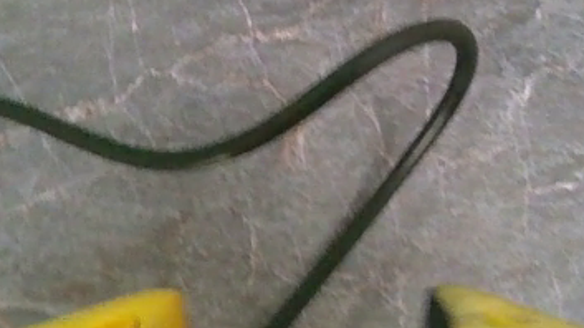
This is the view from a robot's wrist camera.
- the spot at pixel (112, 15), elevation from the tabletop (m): 0.000
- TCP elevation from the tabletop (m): 0.022
